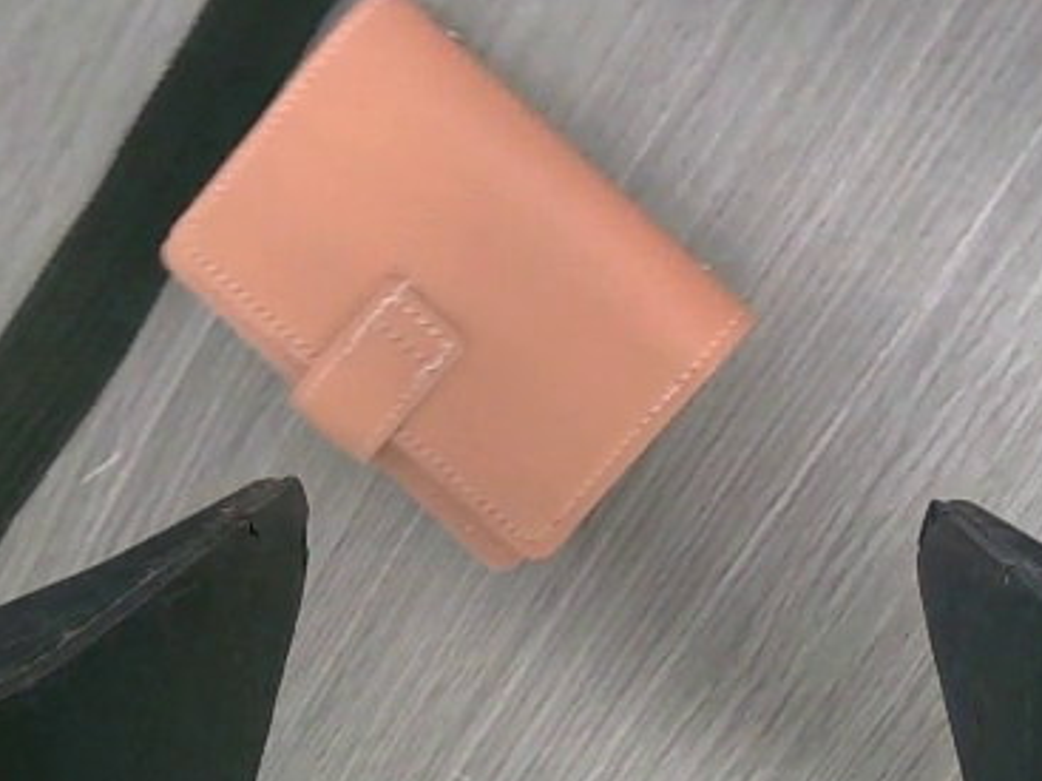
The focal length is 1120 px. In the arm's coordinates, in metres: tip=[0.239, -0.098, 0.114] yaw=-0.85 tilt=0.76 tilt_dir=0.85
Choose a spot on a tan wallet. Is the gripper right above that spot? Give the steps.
Tan wallet: at (469, 310)
Spot straight below the gripper: (664, 425)
Gap right in the image ≈ -0.040 m
Gap up in the image ≈ 0.024 m
Image right, in the arm's axes = (cos(yaw), sin(yaw)) = (cos(-0.85), sin(-0.85)) = (0.660, -0.751)
Image up, in the arm's axes = (-sin(yaw), cos(yaw)) = (0.751, 0.660)
Move = gap right · image right + gap up · image up = -0.040 · (0.660, -0.751) + 0.024 · (0.751, 0.660) = (-0.008, 0.046) m
Target = tip + move = (0.239, -0.098) + (-0.008, 0.046) = (0.231, -0.052) m
Distance to move = √((-0.008)² + 0.046²) = 0.047 m
Lined up (within 0.02 m)? 0.047 ≥ 0.02, so no
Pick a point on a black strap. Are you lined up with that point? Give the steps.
Black strap: at (15, 413)
Spot straight below the gripper: (664, 425)
Gap right in the image ≈ -0.154 m
Gap up in the image ≈ -0.003 m
Image right, in the arm's axes = (cos(yaw), sin(yaw)) = (cos(-0.85), sin(-0.85)) = (0.660, -0.751)
Image up, in the arm's axes = (-sin(yaw), cos(yaw)) = (0.751, 0.660)
Move = gap right · image right + gap up · image up = -0.154 · (0.660, -0.751) + (-0.003) · (0.751, 0.660) = (-0.104, 0.114) m
Target = tip + move = (0.239, -0.098) + (-0.104, 0.114) = (0.135, 0.016) m
Distance to move = √((-0.104)² + 0.114²) = 0.154 m
Lined up (within 0.02 m)? 0.154 ≥ 0.02, so no
